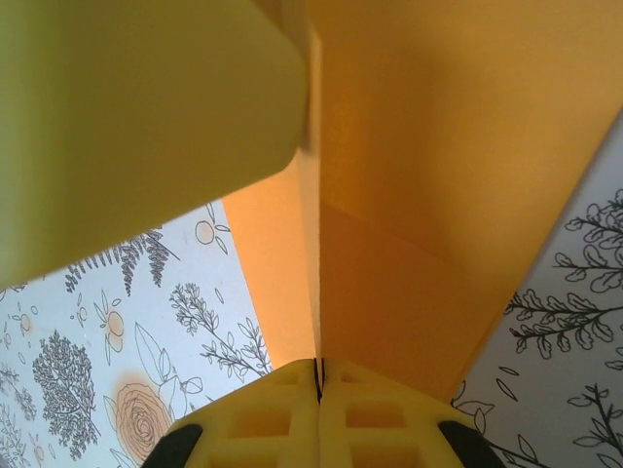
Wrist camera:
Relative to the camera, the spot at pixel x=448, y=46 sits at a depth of 3.2 inches.
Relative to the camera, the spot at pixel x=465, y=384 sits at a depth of 3.5 inches.
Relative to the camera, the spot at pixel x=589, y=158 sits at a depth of 2.8 inches.
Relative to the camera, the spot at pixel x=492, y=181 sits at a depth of 3.2 inches.
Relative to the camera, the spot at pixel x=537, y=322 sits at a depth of 3.2 inches.
